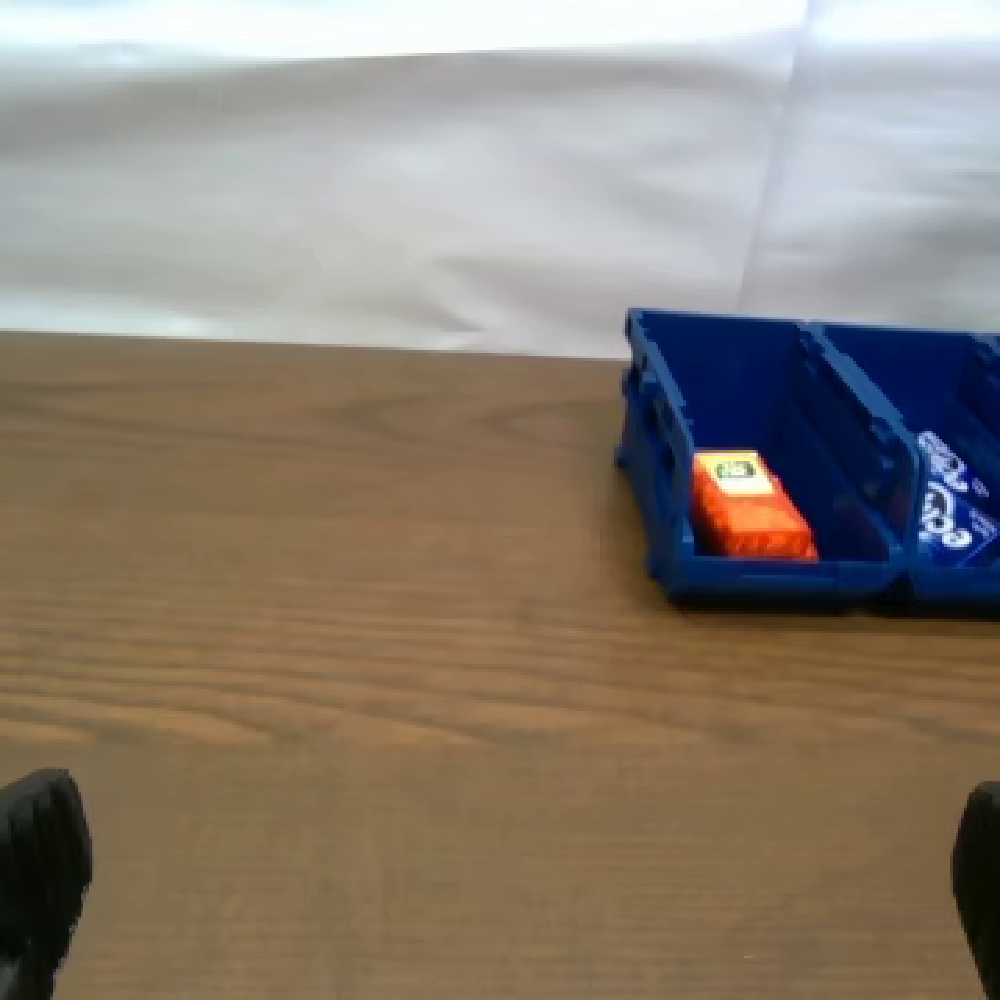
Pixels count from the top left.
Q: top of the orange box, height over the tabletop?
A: Measured up from the tabletop, the highest point of the orange box is at 5.1 cm.
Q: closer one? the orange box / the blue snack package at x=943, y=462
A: Depth-wise, of the orange box and the blue snack package at x=943, y=462, the nearer is the orange box.
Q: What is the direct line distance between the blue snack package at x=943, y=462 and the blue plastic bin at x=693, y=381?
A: Taking depth into account, the blue snack package at x=943, y=462 and the blue plastic bin at x=693, y=381 are 13.2 cm apart.
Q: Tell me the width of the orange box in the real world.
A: The orange box has a width of 4.3 cm.
